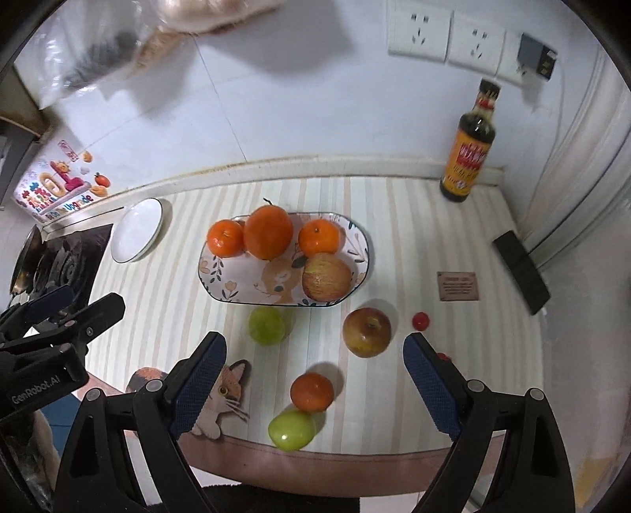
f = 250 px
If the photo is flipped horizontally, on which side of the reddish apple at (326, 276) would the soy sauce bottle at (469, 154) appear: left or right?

Left.

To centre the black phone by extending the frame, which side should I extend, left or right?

Right.

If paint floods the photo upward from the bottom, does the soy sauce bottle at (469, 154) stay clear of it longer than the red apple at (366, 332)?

Yes.

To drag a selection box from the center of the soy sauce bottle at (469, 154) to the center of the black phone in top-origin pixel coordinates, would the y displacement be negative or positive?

Positive.

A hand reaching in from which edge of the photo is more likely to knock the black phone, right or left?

Right.

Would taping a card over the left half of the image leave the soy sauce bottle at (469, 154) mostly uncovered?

Yes.

